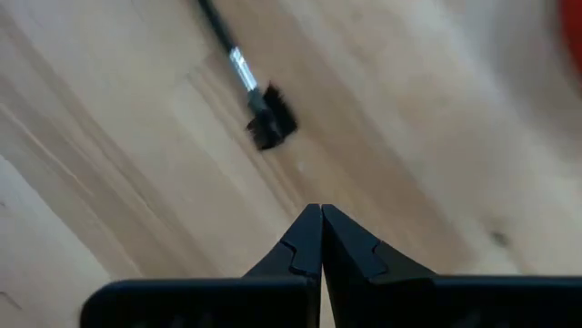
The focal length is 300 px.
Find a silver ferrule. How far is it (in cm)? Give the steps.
Pixel: (237, 59)
Edges: (231, 49), (253, 88)
Apparent size = √((253 - 231)² + (88 - 49)²) = 45 px
True size ≈ 2.2 cm
Depth = focal length · true size / apparent size = 300 · 2.2 / 45 = 14.7 cm
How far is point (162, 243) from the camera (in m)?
0.160
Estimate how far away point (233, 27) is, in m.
0.145
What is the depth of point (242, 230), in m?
0.158
